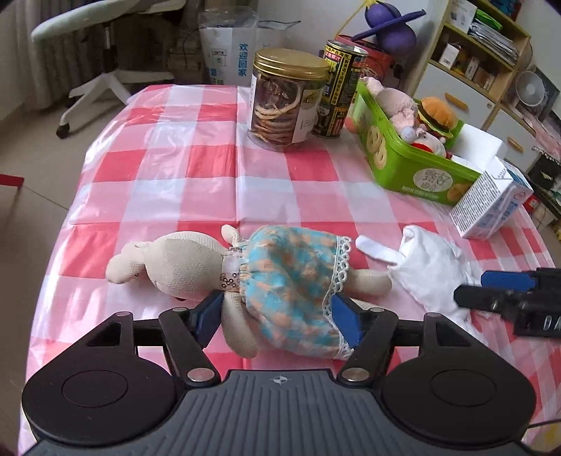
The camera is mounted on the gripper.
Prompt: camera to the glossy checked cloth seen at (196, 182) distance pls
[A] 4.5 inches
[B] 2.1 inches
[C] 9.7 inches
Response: [C] 9.7 inches

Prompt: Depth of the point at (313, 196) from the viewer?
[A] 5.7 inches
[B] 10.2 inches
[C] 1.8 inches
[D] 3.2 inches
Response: [B] 10.2 inches

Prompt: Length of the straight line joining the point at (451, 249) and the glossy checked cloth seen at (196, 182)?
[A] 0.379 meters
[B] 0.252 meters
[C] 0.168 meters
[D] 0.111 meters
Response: [B] 0.252 meters

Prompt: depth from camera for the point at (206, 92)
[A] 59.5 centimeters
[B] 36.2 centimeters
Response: [B] 36.2 centimeters

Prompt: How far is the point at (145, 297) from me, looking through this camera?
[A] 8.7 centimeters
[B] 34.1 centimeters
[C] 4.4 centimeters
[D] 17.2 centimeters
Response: [D] 17.2 centimeters

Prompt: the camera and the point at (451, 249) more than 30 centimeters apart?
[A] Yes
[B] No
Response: [B] No

